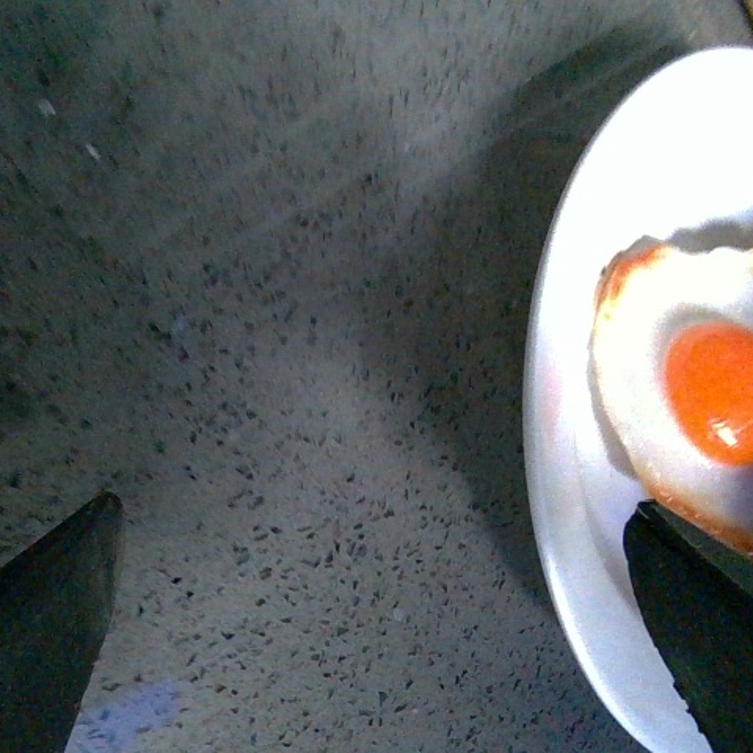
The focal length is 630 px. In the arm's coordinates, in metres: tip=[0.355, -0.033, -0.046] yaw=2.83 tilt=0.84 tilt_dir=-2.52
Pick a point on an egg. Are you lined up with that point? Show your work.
Egg: at (723, 394)
Going straight down, the gripper lands at: (260, 502)
Offset right in the image: about 0.123 m
Offset up in the image: about 0.028 m
Image right, in the arm's axes = (cos(yaw), sin(yaw)) = (cos(2.83), sin(2.83)) = (-0.952, 0.307)
Image up, in the arm's axes = (-sin(yaw), cos(yaw)) = (-0.307, -0.952)
Move = offset right * image right + offset up * image up = 0.123 * (-0.952, 0.307) + 0.028 * (-0.307, -0.952) = (-0.126, 0.011) m
Target = tip + move = (0.355, -0.033) + (-0.126, 0.011) = (0.229, -0.022) m
Length of the move = sqrt((-0.126)^2 + 0.011^2) = 0.126 m
Lined up (within 0.02 m)? 0.126 >= 0.02, so no
